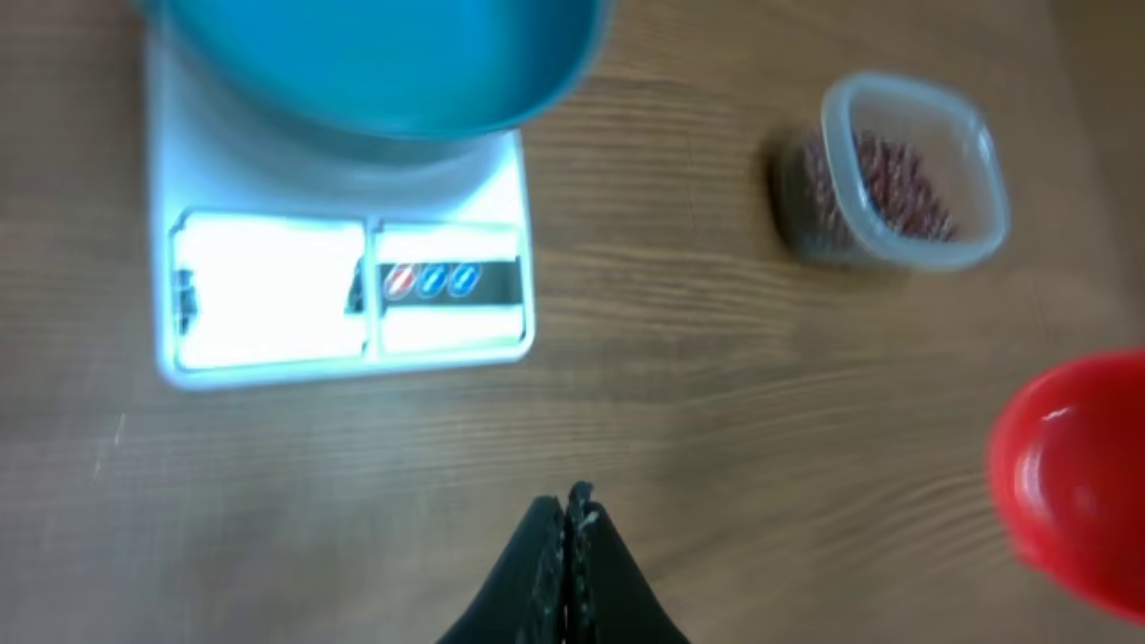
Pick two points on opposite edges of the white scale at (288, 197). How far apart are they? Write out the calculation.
Physical size ≈ 15.2 cm
Edge pixels: (151, 212), (524, 194)
Apparent size = √((524 − 151)² + (212 − 194)²) = 373 px
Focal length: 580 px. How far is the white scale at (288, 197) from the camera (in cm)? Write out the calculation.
Depth = focal length × physical size ÷ apparent size = 580 × 15.2 ÷ 373 = 23.6 cm
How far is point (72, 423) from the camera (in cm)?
20.7
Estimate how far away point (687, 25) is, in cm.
39.9
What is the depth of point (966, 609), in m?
0.402
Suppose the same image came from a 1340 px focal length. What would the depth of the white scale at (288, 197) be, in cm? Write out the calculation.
Depth = focal length × physical size ÷ apparent size = 1340 × 15.2 ÷ 373 = 54.6 cm
